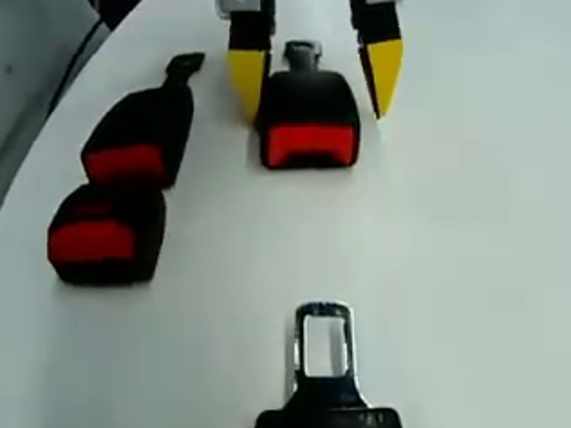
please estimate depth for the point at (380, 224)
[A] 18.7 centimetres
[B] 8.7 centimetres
A

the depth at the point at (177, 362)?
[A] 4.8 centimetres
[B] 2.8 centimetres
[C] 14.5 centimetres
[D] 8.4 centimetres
C

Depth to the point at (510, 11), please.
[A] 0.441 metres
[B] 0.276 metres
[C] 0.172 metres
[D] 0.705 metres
A

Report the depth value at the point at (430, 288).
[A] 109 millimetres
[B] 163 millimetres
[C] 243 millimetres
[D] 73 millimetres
B

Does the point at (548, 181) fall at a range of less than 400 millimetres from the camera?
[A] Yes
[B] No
A

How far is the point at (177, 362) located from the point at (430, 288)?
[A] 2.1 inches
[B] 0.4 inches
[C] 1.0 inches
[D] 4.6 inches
D

